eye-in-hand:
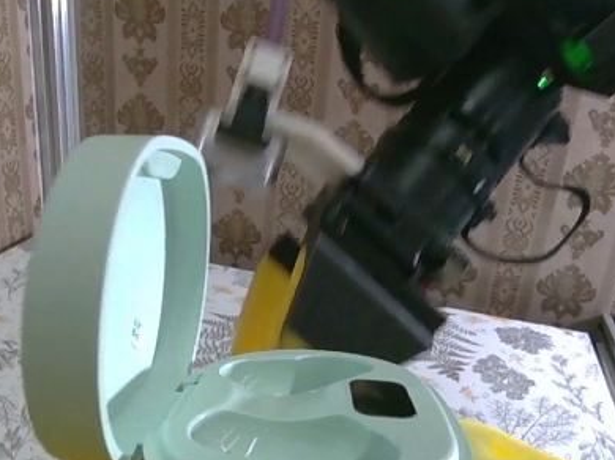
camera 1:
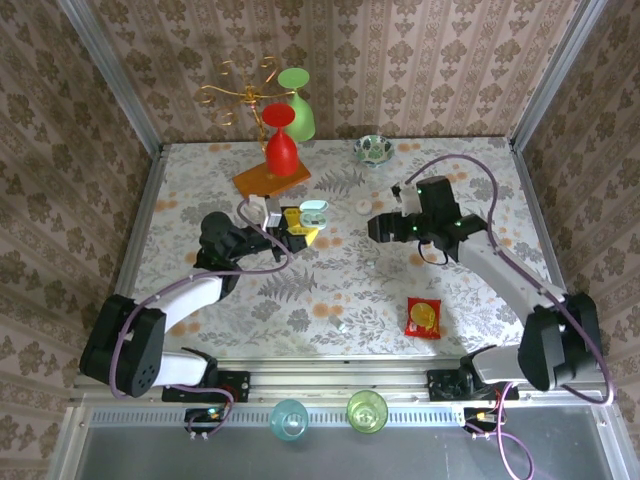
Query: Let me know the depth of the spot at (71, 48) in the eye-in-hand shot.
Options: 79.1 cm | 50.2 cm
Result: 79.1 cm
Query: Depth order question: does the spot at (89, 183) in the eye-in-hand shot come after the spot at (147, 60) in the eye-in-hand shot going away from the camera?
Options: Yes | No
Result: No
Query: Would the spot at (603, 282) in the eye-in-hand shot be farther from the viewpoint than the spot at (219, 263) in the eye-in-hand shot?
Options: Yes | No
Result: No
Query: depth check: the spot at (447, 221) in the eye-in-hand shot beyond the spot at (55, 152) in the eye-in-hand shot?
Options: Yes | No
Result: No
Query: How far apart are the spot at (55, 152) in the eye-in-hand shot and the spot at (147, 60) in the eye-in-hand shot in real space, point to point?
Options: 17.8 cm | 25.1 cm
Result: 17.8 cm
